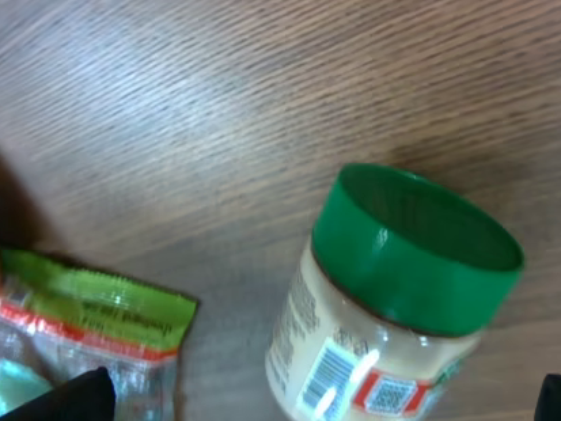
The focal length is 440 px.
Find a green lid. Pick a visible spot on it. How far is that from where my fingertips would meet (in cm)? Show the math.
Where the fingertips would meet: pixel (323, 394), depth ≈ 9.5 cm
Green lid: pixel (414, 253), depth ≈ 11.5 cm
Ahead = object depth − fingertip depth = 11.5 − 9.5 = 2.0 cm
Right of the fingertips ≈ 2.4 cm
Down from the fingertips ≈ -2.9 cm
Distance = √(ahead² + right² + down²) = √(2.0² + 2.4² + (-2.9)²) = 4.3 cm
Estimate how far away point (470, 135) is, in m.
0.163
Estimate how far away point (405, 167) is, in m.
0.173
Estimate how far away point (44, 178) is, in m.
0.217
